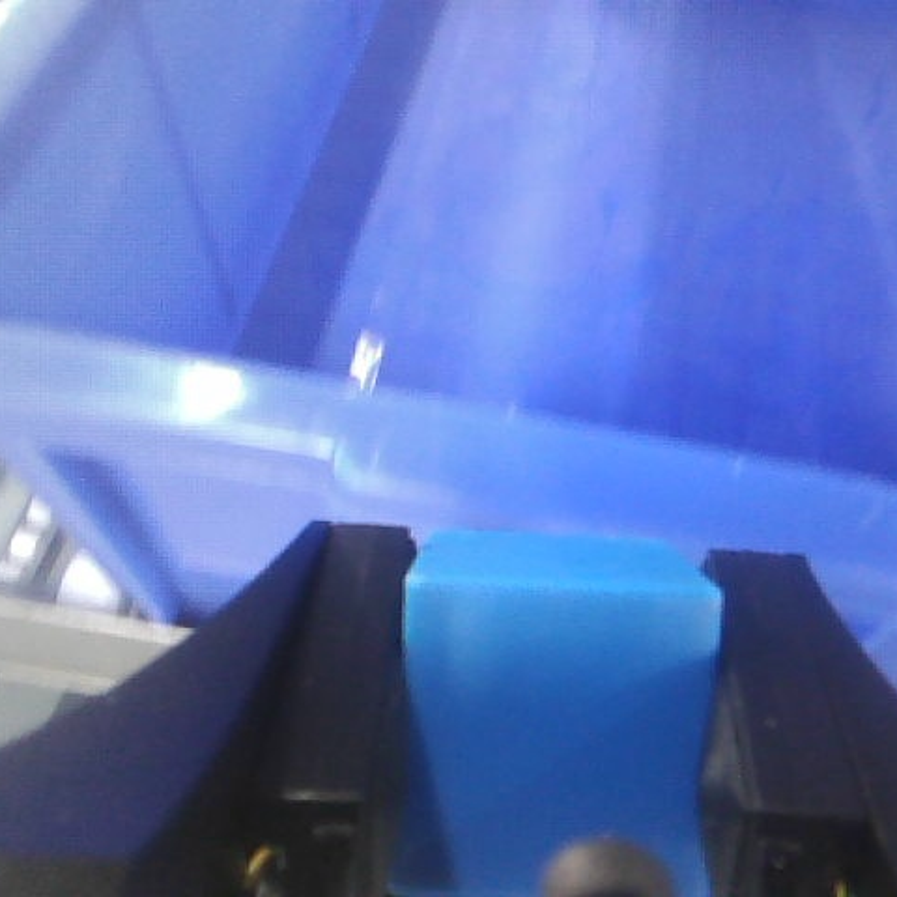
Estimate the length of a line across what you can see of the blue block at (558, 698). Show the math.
Physical span ≈ 3.4 cm
Edge pixels: (551, 854), (566, 536)
Span in the image = √((566 − 551)² + (854 − 536)²) = 318 px
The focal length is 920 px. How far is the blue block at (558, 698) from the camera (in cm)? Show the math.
Distance from the camera = focal length × physical span / span in the image = 920 × 3.4 / 318 = 9.8 cm
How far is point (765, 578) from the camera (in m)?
0.11
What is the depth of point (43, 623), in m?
0.31
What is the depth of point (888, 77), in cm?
54.0
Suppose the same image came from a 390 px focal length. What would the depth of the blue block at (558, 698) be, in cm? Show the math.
Distance from the camera = focal length × physical span / span in the image = 390 × 3.4 / 318 = 4.2 cm
